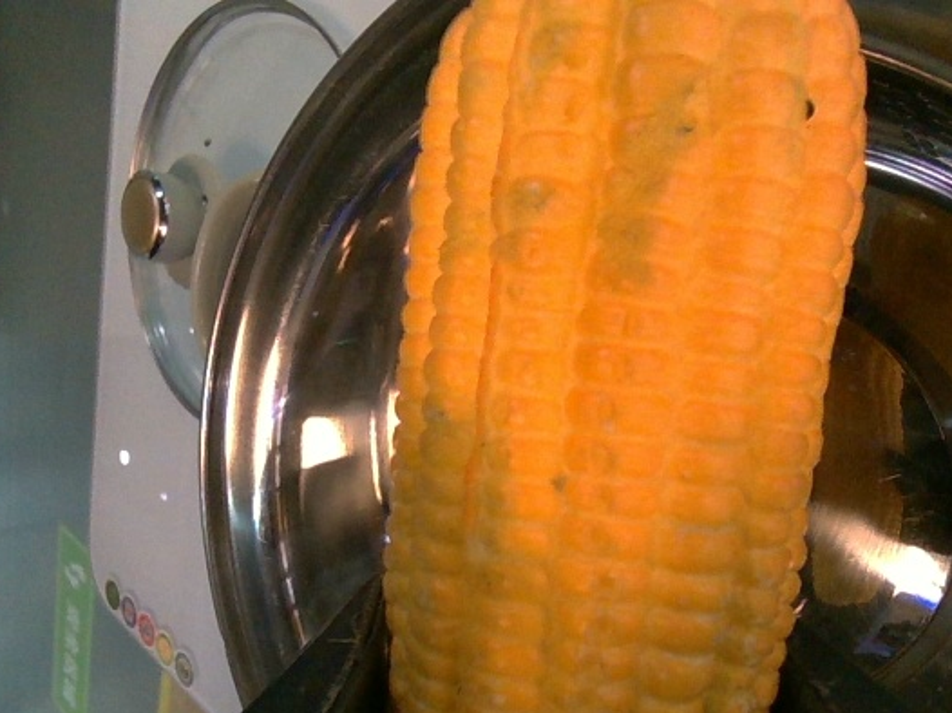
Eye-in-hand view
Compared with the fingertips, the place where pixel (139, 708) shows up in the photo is lower.
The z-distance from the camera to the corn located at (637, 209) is 6.6 cm.
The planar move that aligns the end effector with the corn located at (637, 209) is 0.5 cm to the right and 5.5 cm up.
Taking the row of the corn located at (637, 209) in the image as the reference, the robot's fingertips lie below it.
